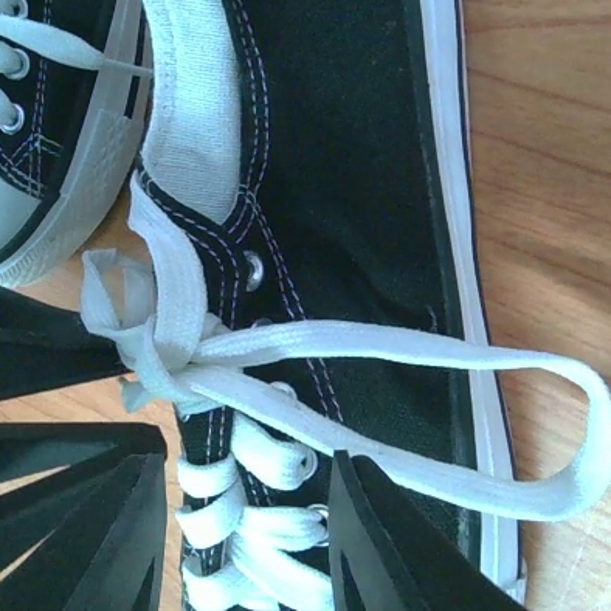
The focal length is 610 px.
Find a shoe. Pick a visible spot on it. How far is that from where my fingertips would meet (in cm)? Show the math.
Where the fingertips would meet: pixel (246, 485), depth ≈ 9.5 cm
Shoe: pixel (357, 247), depth ≈ 13.7 cm
Forward = object depth - fingertip depth = 13.7 - 9.5 = 4.2 cm
Right of the fingertips ≈ 2.5 cm
Down from the fingertips ≈ -3.9 cm
Straight-line distance = √(forward² + right² + down²) = √(4.2² + 2.5² + (-3.9)²) = 6.3 cm
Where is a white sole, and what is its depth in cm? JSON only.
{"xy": [109, 140], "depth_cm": 19.7}
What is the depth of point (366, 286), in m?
0.14
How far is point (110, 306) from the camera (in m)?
0.14
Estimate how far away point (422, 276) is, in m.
0.13
